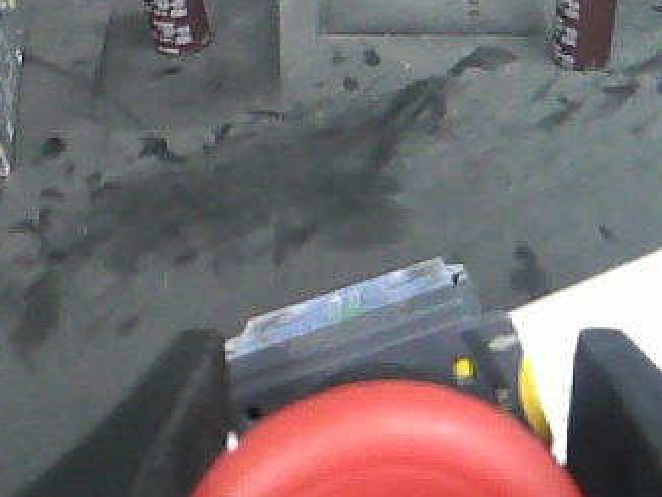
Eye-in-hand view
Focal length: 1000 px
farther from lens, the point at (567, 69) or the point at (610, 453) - The point at (567, 69).
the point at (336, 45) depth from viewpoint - 529 millimetres.
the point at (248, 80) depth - 514 millimetres.
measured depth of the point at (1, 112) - 475 millimetres.
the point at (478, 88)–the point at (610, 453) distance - 410 millimetres.
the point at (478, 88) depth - 495 millimetres.
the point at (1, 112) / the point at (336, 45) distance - 170 millimetres.
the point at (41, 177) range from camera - 471 millimetres.
